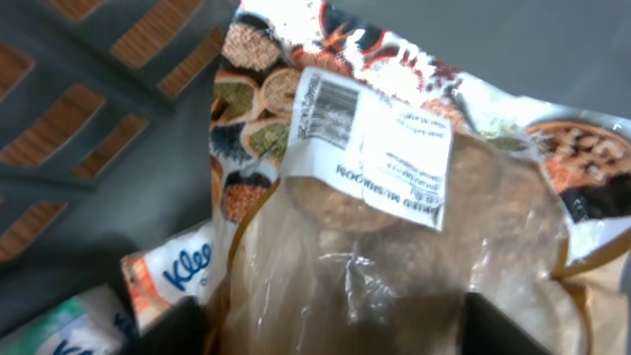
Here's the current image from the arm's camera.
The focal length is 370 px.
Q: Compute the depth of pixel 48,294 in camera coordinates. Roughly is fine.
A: 129 mm
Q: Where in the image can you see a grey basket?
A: 61,108
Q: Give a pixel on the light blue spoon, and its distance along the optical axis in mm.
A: can't see any light blue spoon
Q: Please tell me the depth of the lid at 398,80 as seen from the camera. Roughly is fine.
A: not in the image
